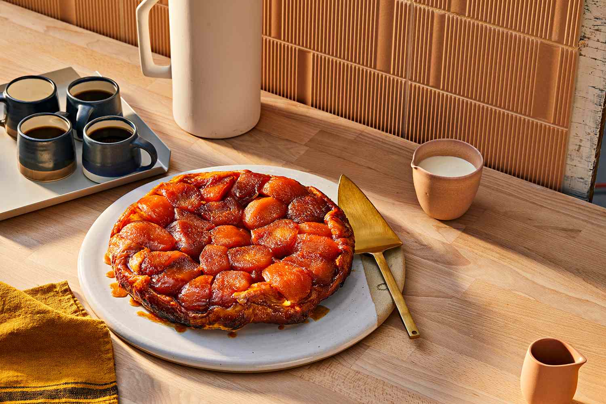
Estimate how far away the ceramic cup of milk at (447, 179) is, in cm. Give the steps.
Edges: (447, 138), (447, 220)
Actual size ≈ 9.7 cm
Size in the image = 220 − 138 = 82 px
Focal length ≈ 1540 px
Distance = focal length × actual size ÷ size in the image = 1540 × 9.7 ÷ 82 = 182.2 cm
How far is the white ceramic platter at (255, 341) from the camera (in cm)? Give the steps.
Edges: (77, 276), (381, 276)
Actual size ≈ 33.3 cm
Size in the image = 381 − 77 = 304 px
Distance = focal length × actual size ÷ size in the image = 1540 × 33.3 ÷ 304 = 168.7 cm
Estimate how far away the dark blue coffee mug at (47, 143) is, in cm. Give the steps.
Edges: (47, 113), (47, 182)
Actual size ≈ 8.4 cm
Size in the image = 182 − 113 = 69 px
Distance = focal length × actual size ÷ size in the image = 1540 × 8.4 ÷ 69 = 187.5 cm
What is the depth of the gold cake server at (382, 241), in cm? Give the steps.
Edges: (342, 175), (417, 337)
Actual size ≈ 20.9 cm
Size in the image = √((417 − 342)² + (337 − 175)²) = 179 px
Distance = focal length × actual size ÷ size in the image = 1540 × 20.9 ÷ 179 = 179.8 cm
